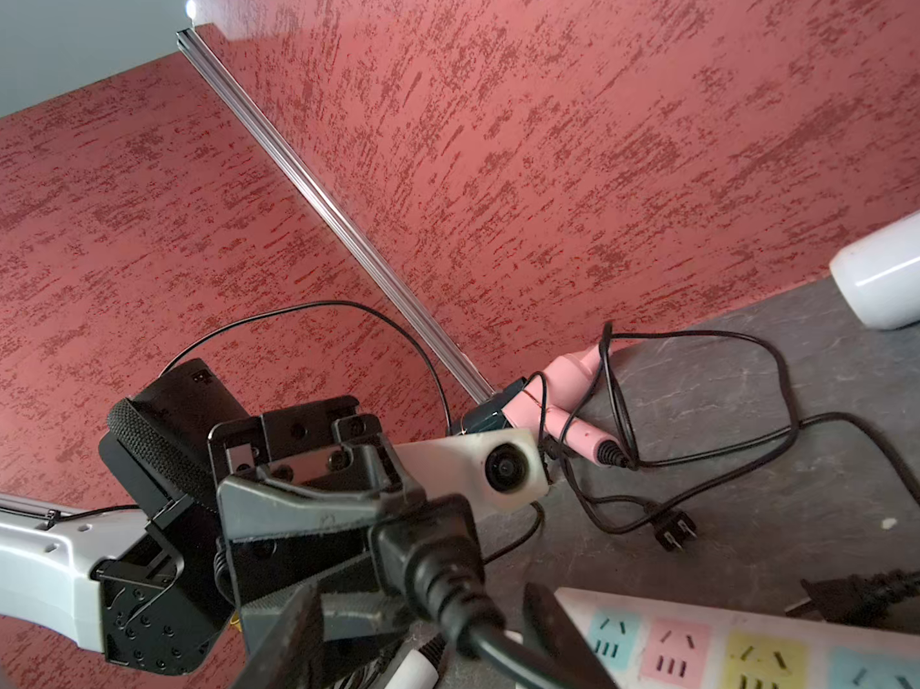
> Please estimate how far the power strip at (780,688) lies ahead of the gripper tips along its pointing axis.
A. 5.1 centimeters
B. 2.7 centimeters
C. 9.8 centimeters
A
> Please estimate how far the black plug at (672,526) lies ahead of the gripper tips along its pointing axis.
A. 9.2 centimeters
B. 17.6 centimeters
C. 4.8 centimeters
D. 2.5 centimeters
B
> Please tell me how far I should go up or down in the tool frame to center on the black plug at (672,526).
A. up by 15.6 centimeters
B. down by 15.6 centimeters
B
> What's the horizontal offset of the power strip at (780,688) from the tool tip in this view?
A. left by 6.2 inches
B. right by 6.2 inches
B
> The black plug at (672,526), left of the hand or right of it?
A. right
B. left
A
